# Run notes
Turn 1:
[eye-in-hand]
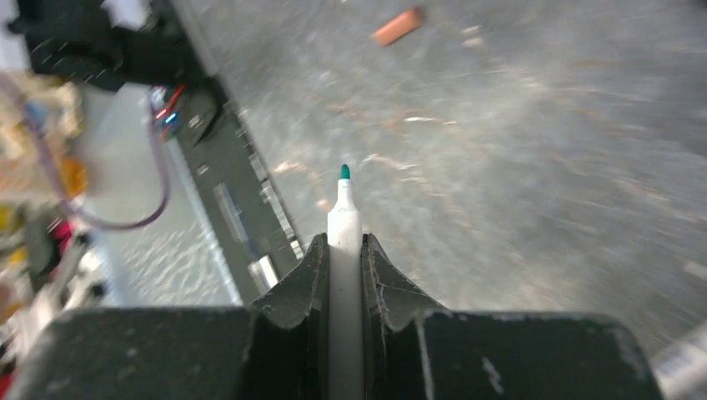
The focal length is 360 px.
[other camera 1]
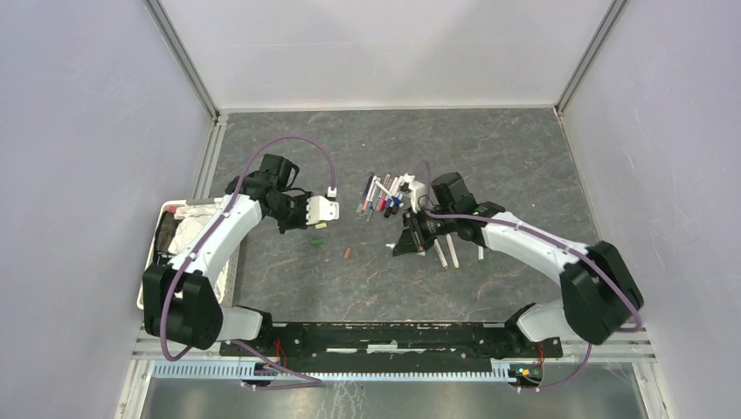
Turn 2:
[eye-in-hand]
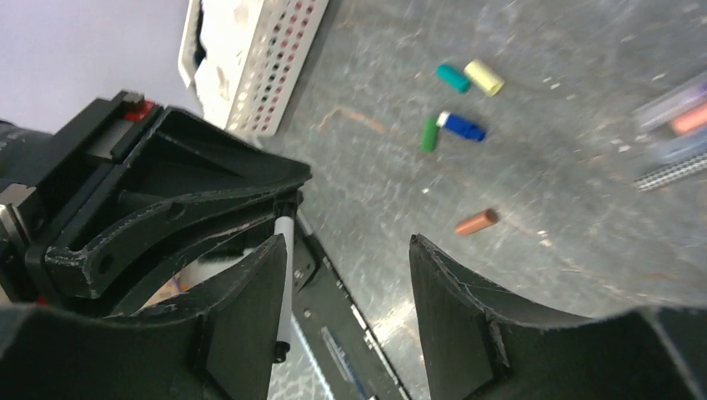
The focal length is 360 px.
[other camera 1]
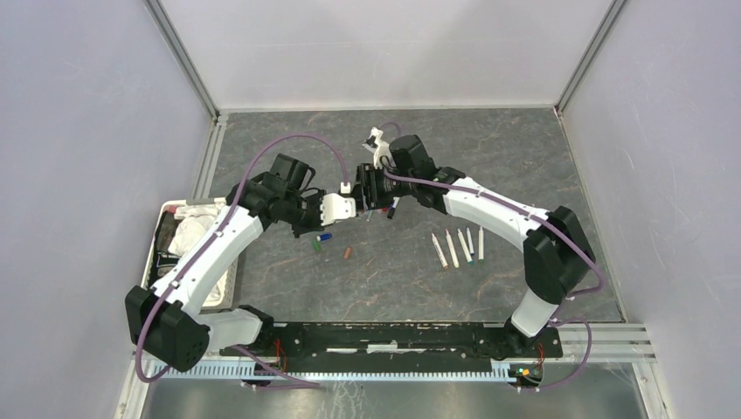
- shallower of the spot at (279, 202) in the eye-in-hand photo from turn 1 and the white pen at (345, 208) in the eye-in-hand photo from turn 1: the white pen at (345, 208) in the eye-in-hand photo from turn 1
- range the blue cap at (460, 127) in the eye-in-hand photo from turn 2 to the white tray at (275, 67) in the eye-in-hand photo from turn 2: 25.2 centimetres
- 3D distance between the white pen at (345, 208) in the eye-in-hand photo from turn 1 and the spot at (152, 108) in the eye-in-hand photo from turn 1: 45.6 centimetres
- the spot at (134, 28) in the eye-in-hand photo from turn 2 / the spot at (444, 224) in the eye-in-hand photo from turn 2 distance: 52.3 centimetres
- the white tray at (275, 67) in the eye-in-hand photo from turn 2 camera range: 43.5 centimetres
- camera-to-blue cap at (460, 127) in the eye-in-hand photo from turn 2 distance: 29.2 centimetres
